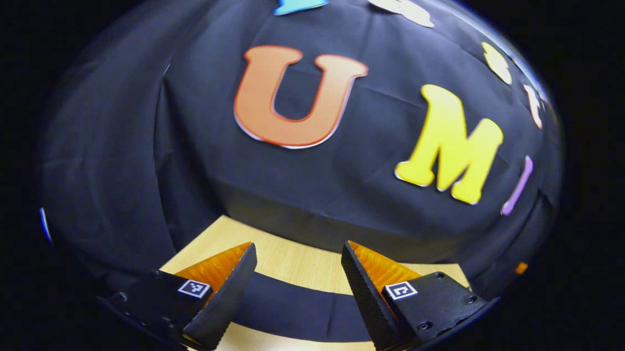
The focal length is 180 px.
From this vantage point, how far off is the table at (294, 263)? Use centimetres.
It's about 47.3 cm away.
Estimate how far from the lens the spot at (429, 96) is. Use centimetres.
About 32.1 cm.
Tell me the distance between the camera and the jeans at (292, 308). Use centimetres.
30.6 cm.
